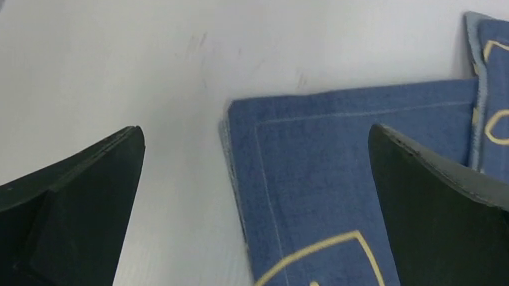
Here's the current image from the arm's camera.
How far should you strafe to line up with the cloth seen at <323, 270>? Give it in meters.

0.049 to the right

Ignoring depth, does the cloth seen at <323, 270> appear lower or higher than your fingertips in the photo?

lower

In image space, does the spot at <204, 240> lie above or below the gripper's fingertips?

below

